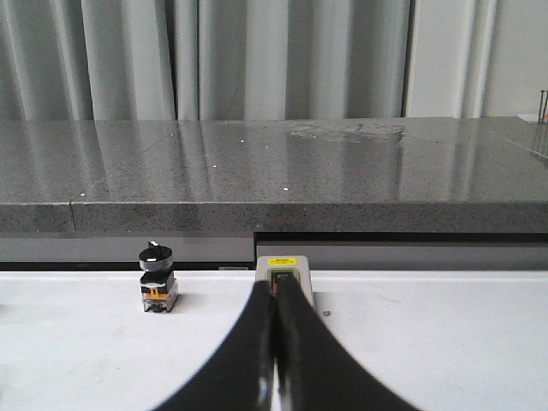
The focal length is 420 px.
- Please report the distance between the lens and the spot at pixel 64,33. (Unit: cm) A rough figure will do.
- Approx. 105 centimeters
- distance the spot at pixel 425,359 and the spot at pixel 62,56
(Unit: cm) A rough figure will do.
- Approx. 109 centimeters
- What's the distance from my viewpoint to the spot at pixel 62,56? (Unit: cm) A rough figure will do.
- Approx. 109 centimeters
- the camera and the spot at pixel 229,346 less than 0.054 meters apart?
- No
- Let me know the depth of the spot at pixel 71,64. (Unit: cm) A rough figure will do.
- Approx. 108 centimeters
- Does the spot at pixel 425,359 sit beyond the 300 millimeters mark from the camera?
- Yes
